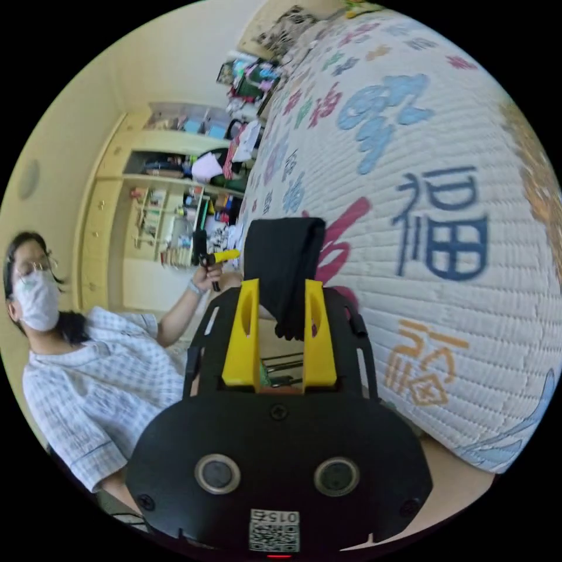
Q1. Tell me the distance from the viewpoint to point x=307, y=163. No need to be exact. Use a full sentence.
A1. The estimated depth of point x=307, y=163 from the camera is 25 cm.

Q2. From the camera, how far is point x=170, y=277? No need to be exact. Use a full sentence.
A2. Point x=170, y=277 sits 246 cm from the camera.

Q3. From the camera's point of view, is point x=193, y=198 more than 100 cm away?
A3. Yep.

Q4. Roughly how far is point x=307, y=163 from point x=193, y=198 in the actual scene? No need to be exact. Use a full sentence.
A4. The direct distance between point x=307, y=163 and point x=193, y=198 works out to 259 cm.

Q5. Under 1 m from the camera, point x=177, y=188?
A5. Nope.

